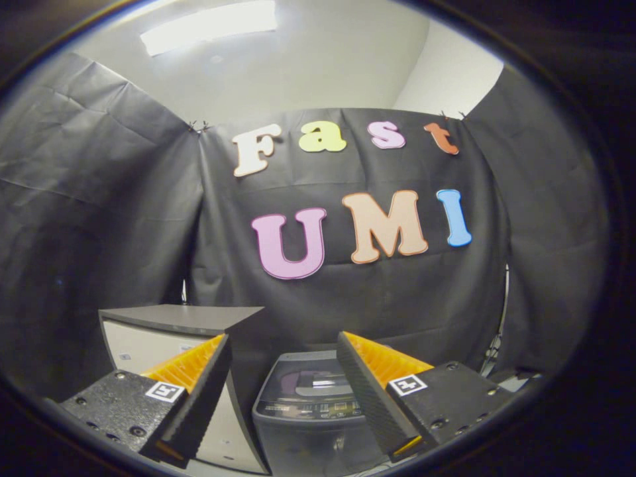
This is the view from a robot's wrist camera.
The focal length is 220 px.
Which is farther from the spot the photo was taken from, the white cabinet at (x=154, y=341) or point (x=320, y=350)?
point (x=320, y=350)

What's the depth to point (x=181, y=193)? No need to be exact.
~783 millimeters

Which has the larger depth value, point (x=399, y=152) or point (x=230, y=103)?
point (x=230, y=103)

What is the true 3D distance from point (x=340, y=167) to the white cabinet at (x=154, y=341)? No need to be exact.
~925 millimeters

For this image, is point (x=340, y=167) less than 400 millimeters away from the camera?
no

